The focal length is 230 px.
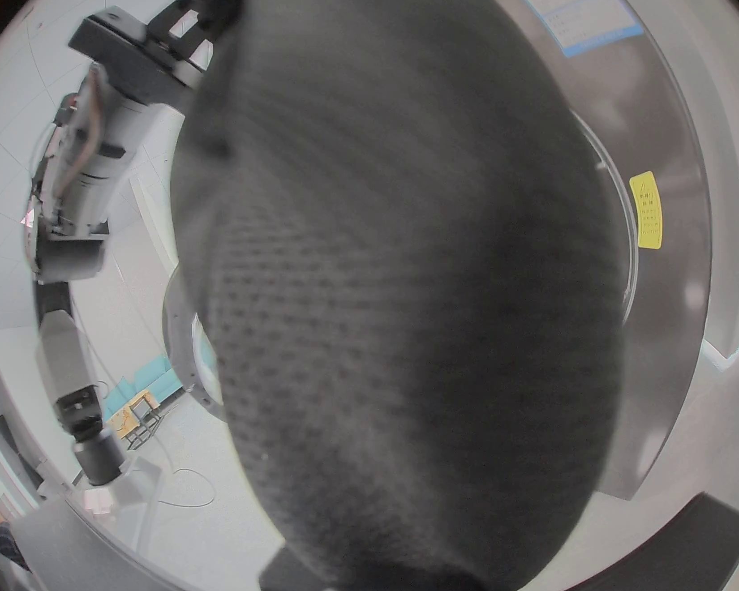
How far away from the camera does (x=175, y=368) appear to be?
0.377 meters

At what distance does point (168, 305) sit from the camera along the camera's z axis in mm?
366

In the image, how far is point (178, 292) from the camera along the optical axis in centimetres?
37.0

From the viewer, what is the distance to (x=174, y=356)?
14.77 inches
